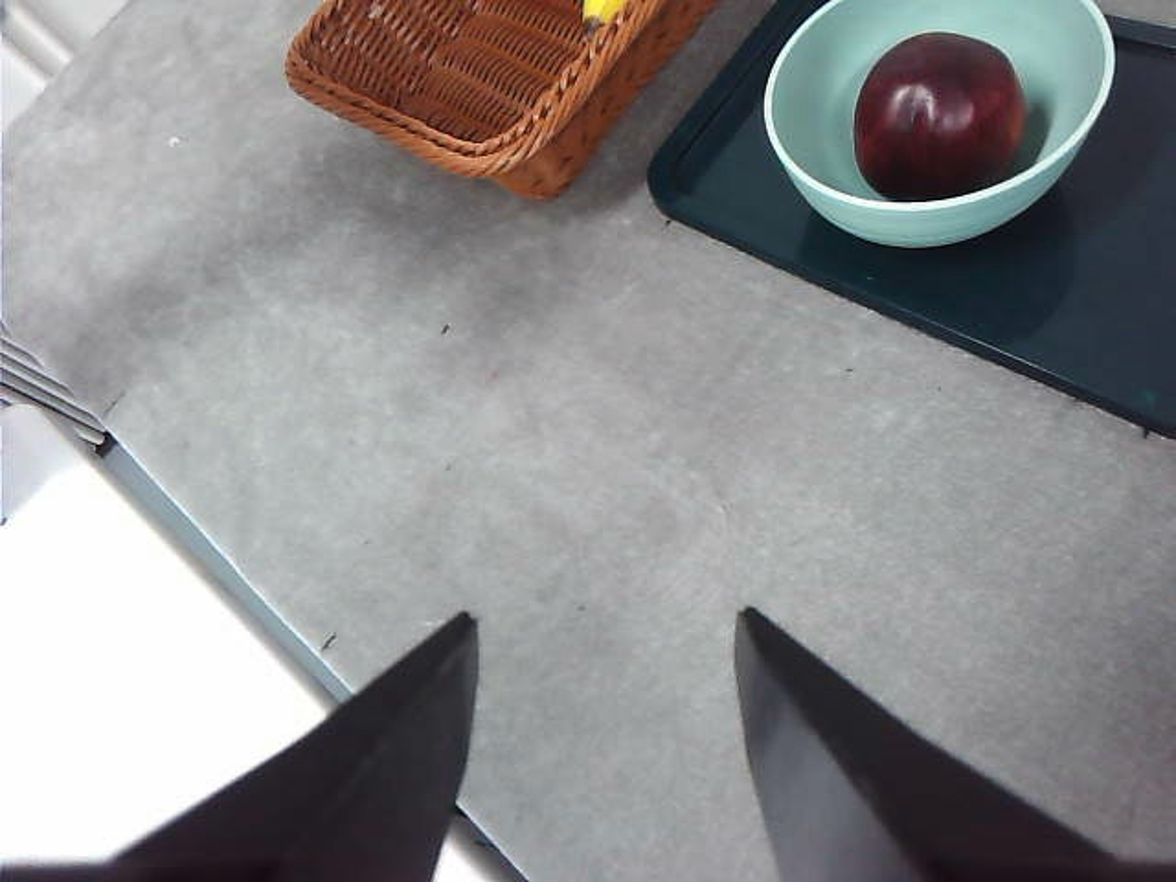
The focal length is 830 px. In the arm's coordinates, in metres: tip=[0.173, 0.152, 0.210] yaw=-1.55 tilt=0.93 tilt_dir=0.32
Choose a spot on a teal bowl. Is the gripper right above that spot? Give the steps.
Teal bowl: at (1059, 46)
Spot straight below the gripper: (810, 785)
Offset right in the picture ~ 0.128 m
Offset up in the picture ~ 0.245 m
Picture right, in the arm's axes = (cos(yaw), sin(yaw)) = (cos(-1.55), sin(-1.55)) = (0.021, -1.000)
Picture up, in the arm's axes = (-sin(yaw), cos(yaw)) = (1.000, 0.021)
Move = offset right * picture right + offset up * picture up = 0.128 * (0.021, -1.000) + 0.245 * (1.000, 0.021) = (0.248, -0.123) m
New position = tip + move = (0.173, 0.152) + (0.248, -0.123) = (0.421, 0.029) m
Distance to move = sqrt(0.248**2 + (-0.123)**2) = 0.277 m
Lined up (within 0.02 m)? 0.277 >= 0.02, so no
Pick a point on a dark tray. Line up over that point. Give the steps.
Dark tray: at (1062, 294)
Spot straight below the gripper: (810, 785)
Offset right in the picture ~ 0.115 m
Offset up in the picture ~ 0.169 m
Picture right, in the arm's axes = (cos(yaw), sin(yaw)) = (cos(-1.55), sin(-1.55)) = (0.021, -1.000)
Picture up, in the arm's axes = (-sin(yaw), cos(yaw)) = (1.000, 0.021)
Move = offset right * picture right + offset up * picture up = 0.115 * (0.021, -1.000) + 0.169 * (1.000, 0.021) = (0.171, -0.111) m
New position = tip + move = (0.173, 0.152) + (0.171, -0.111) = (0.344, 0.041) m
Distance to move = sqrt(0.171**2 + (-0.111)**2) = 0.204 m
Lined up before the move (within 0.02 m)? 0.204 >= 0.02, so no
